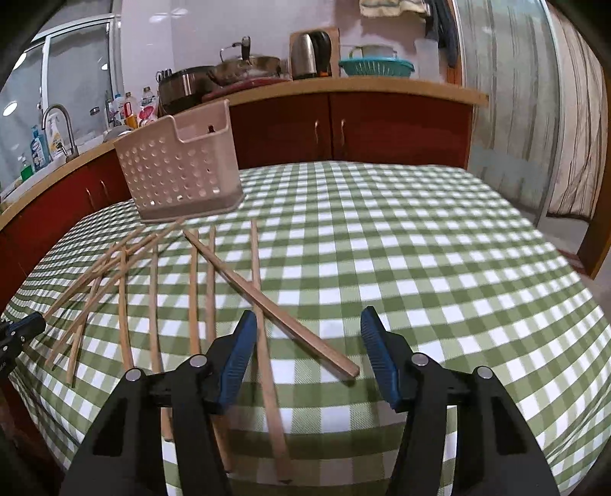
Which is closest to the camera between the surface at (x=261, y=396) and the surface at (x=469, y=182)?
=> The surface at (x=261, y=396)
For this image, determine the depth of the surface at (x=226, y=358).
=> Around 7.7 centimetres
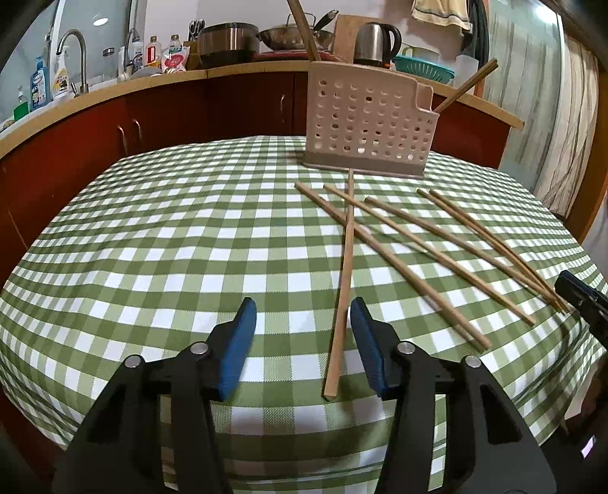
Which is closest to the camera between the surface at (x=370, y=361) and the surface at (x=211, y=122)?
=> The surface at (x=370, y=361)
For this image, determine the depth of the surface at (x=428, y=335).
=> Around 12.4 centimetres
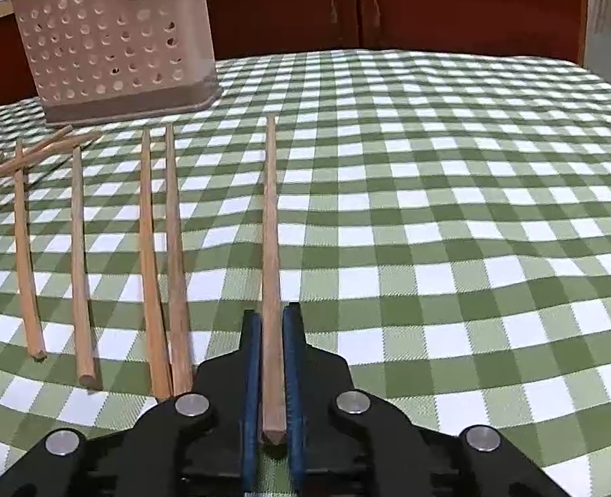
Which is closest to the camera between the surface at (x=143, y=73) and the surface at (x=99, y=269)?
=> The surface at (x=99, y=269)
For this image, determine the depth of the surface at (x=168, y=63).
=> Around 30.3 centimetres
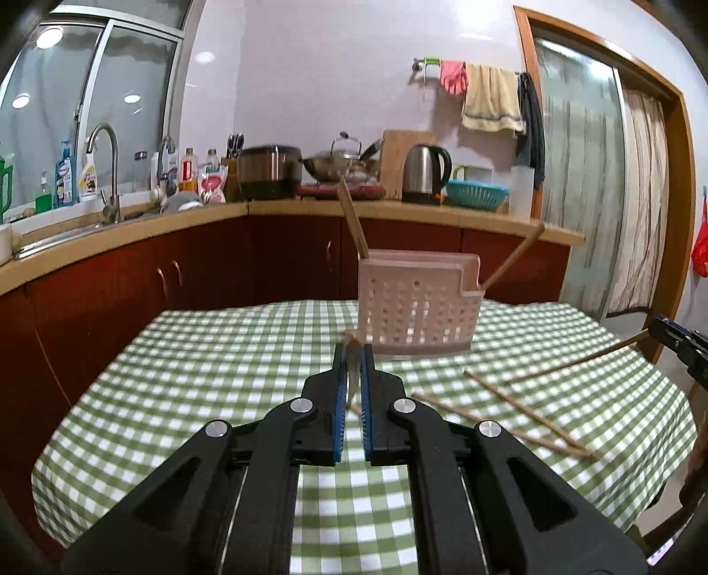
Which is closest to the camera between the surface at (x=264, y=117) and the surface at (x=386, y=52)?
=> The surface at (x=386, y=52)
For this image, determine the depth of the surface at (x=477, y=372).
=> Around 35.4 centimetres
